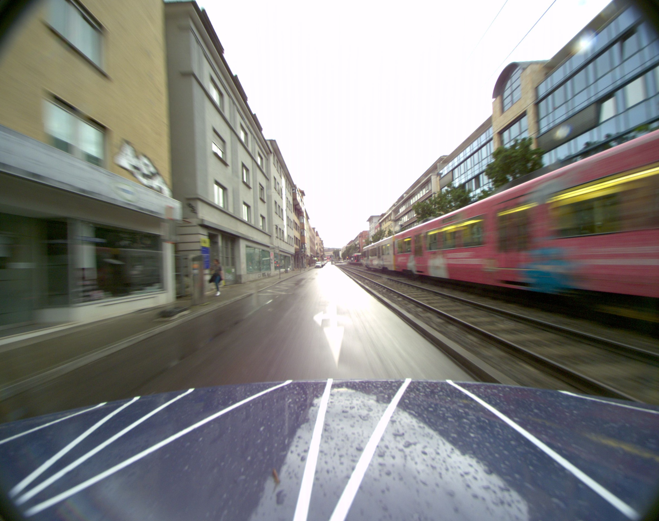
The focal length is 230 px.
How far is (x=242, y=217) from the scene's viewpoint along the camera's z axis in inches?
667

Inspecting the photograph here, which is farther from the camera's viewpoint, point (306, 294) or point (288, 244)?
point (288, 244)

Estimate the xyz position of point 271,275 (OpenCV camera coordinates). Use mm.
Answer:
(-5969, 1285, 23375)

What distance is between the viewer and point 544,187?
5679 mm

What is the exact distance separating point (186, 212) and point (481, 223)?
14285 mm

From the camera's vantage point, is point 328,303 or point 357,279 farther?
point 357,279

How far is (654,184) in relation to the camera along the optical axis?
530 centimetres

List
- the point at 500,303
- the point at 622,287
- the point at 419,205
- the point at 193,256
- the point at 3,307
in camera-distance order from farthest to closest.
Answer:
the point at 419,205, the point at 193,256, the point at 500,303, the point at 3,307, the point at 622,287

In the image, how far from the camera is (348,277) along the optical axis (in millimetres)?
21106

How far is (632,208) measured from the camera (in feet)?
19.5

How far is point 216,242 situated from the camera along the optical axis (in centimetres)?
1293

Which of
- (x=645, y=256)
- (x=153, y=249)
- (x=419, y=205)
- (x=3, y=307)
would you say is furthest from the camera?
(x=419, y=205)

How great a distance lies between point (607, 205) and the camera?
6500 millimetres

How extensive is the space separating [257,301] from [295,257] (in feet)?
124

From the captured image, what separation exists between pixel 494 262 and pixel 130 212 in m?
11.0

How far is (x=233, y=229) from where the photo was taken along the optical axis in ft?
49.2

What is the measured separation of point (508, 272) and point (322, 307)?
19.5 ft

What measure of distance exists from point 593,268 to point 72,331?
11.6 metres

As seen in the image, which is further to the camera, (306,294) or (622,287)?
(306,294)

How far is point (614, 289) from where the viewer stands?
434 centimetres

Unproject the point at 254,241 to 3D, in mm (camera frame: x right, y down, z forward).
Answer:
(-5977, -1667, 18091)

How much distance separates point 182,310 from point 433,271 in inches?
443

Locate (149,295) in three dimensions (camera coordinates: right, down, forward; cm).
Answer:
(-647, 117, 827)
